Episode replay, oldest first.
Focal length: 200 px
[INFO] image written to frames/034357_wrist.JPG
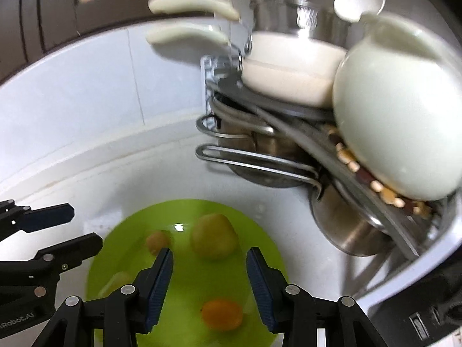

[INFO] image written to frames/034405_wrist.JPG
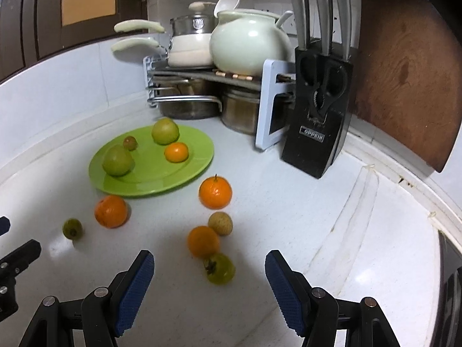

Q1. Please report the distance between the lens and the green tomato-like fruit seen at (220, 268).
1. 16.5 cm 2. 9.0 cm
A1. 1. 16.5 cm

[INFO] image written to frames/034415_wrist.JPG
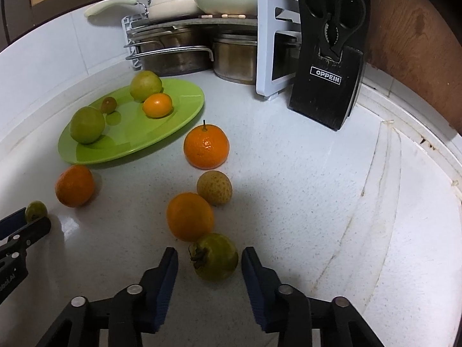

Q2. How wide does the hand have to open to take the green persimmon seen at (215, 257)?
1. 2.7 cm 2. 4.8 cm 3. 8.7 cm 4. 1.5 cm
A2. 1. 2.7 cm

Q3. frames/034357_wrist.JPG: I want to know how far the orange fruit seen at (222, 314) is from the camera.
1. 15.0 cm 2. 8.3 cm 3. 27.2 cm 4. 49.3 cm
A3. 1. 15.0 cm

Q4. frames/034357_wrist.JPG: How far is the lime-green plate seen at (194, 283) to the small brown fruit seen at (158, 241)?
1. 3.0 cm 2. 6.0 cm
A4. 2. 6.0 cm

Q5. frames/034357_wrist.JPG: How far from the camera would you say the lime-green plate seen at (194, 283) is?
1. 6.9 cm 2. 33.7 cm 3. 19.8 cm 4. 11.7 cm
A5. 3. 19.8 cm

